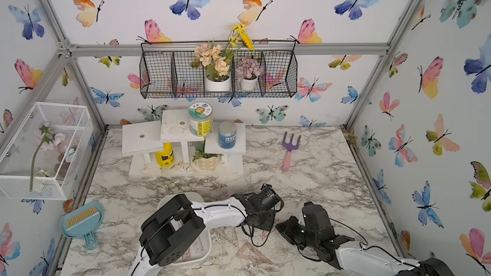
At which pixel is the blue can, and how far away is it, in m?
(227, 130), 0.898 m
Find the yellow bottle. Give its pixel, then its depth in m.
(165, 157), 1.014 m
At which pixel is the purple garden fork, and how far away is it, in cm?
(290, 146), 116.4 cm
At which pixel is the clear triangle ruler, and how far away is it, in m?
(230, 233), 0.908 m
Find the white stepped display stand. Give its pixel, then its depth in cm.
(165, 145), 97.9 cm
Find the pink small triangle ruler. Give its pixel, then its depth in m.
(261, 257), 0.856 m
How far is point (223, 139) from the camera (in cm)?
90.1
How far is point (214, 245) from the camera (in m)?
0.89
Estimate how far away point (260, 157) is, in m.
1.12
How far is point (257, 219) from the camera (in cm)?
72.4
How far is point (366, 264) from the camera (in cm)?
55.2
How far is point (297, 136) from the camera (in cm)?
119.0
